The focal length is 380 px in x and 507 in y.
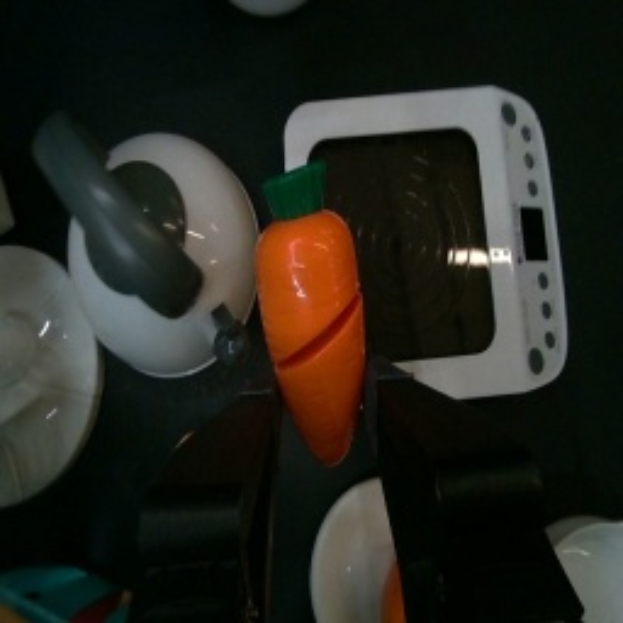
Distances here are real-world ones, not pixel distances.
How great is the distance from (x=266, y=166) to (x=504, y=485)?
0.699ft

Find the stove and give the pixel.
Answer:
(419,239)

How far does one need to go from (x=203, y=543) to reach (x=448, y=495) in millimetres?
46

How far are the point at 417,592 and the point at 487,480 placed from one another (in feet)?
0.14

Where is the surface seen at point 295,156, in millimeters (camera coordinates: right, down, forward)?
(-10, -73, 234)

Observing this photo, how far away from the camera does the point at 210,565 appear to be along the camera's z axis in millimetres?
70

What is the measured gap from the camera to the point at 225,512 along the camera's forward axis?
7.1cm

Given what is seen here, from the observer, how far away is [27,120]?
0.26 m

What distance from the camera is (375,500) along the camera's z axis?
22.7cm

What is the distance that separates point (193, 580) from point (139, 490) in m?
0.20

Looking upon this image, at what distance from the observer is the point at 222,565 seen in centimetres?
7.0

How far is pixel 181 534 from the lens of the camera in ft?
0.23

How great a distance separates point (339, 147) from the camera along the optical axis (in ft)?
0.78

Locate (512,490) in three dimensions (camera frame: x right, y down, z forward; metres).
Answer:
(0.038, 0.025, 0.072)

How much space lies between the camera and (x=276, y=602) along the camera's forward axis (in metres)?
0.23
